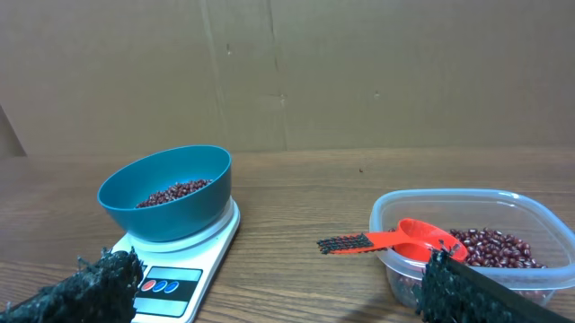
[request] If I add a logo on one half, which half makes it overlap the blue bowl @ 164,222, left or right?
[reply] Left
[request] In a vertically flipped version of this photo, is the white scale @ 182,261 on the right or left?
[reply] Left
